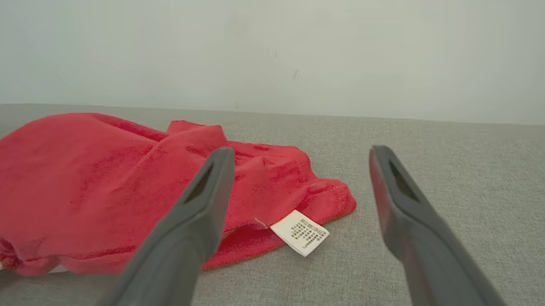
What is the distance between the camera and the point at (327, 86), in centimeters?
Roughly 59.4 cm.
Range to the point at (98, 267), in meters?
Roughly 0.207 m.
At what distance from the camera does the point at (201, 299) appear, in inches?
Roughly 8.8 in.
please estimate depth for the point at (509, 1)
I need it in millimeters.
Roughly 448 mm.
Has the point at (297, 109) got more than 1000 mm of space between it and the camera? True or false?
False.
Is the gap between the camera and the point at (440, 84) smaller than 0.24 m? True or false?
False.
